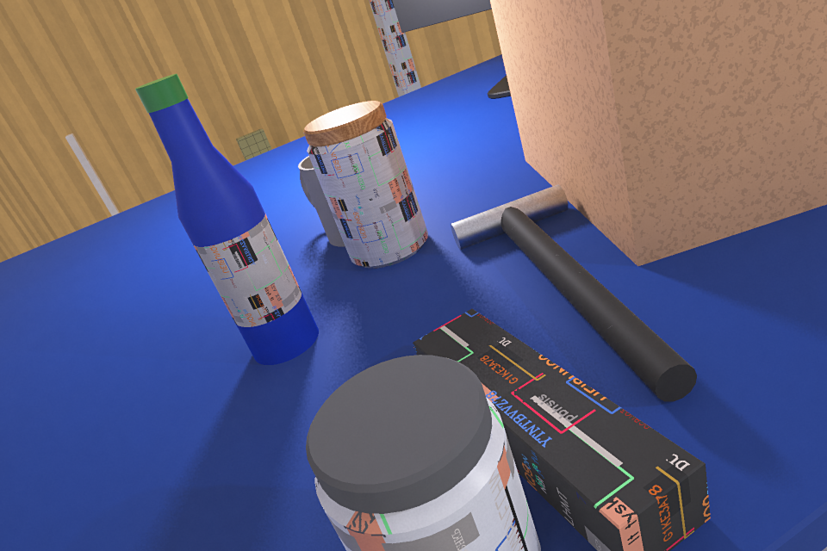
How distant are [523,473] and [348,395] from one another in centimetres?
11.8

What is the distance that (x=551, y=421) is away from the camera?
294 millimetres

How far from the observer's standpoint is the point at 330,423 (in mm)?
239

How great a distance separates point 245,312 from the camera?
0.466m

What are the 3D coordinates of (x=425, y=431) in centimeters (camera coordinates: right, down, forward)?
(0.4, 5.8, 21.8)

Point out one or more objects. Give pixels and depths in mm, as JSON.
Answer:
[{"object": "jar", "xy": [418, 462], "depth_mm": 206}, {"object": "box", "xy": [580, 443], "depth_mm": 277}]

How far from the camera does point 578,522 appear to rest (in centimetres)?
27.2

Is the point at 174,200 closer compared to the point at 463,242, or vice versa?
the point at 463,242

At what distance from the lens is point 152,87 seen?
1.301 feet

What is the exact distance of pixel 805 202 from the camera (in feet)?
1.468

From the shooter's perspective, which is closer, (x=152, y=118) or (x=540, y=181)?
(x=152, y=118)

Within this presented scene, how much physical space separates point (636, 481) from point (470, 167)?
55.7 centimetres

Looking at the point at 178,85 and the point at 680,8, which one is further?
the point at 178,85

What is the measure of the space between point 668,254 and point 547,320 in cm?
11.2

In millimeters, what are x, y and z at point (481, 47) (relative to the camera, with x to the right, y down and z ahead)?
(341, -1148, 2969)

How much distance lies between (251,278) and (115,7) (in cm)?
332.7

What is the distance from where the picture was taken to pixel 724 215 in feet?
1.456

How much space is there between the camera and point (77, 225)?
3.845 metres
